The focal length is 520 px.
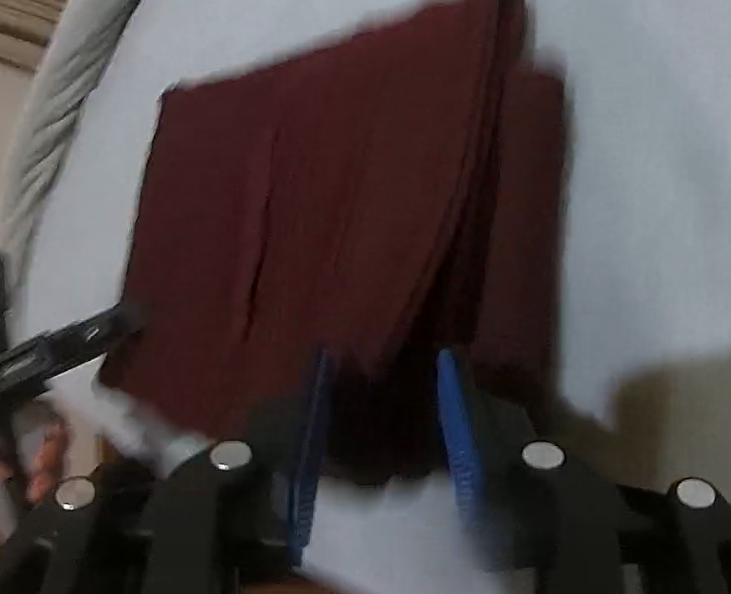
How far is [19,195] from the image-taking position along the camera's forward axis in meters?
0.77

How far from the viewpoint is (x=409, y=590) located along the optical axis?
0.732ft

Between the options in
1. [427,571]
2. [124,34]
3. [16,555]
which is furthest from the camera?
[124,34]

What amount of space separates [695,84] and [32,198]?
38.08 inches

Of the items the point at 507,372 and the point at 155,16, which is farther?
the point at 155,16

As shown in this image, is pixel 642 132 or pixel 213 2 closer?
pixel 642 132

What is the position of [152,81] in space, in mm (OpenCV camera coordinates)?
(-266, -258, 555)

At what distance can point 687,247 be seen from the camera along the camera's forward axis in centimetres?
14.6

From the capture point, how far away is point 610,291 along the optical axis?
0.17m

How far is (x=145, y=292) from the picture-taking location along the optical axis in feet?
0.95

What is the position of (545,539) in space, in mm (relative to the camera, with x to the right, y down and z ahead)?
(26, 36, 66)

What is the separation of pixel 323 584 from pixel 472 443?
0.23 m

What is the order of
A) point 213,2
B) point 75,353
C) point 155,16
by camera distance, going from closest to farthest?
point 75,353 → point 213,2 → point 155,16

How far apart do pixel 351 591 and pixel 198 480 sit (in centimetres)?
22.0

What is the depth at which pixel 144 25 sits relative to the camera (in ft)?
2.11

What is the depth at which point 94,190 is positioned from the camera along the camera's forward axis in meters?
0.62

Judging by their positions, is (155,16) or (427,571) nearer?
(427,571)

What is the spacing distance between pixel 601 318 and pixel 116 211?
1.776ft

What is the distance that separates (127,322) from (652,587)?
0.29 metres

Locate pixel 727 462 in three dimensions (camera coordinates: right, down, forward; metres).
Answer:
(0.114, 0.057, 0.129)

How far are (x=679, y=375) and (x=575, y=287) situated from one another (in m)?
0.05

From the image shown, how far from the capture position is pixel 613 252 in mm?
166

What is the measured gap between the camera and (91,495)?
2.79 inches
